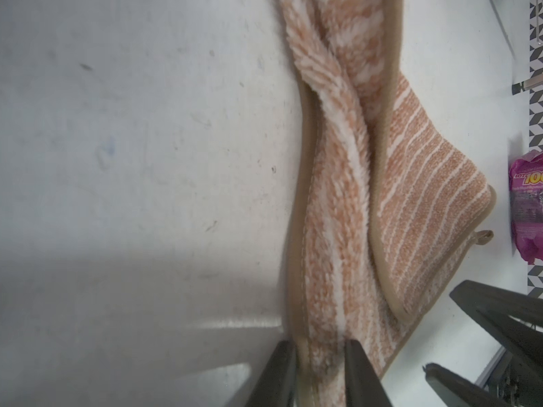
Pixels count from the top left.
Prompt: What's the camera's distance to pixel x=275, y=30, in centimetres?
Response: About 9.2 centimetres.

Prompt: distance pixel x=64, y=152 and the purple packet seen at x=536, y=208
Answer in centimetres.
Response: About 50.3 centimetres.

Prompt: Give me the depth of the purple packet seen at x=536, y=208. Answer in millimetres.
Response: About 302 millimetres.

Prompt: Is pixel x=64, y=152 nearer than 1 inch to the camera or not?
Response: No.

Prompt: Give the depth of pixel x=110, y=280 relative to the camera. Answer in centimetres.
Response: About 6.5 centimetres.

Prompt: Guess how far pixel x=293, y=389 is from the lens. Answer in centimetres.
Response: About 7.8 centimetres.

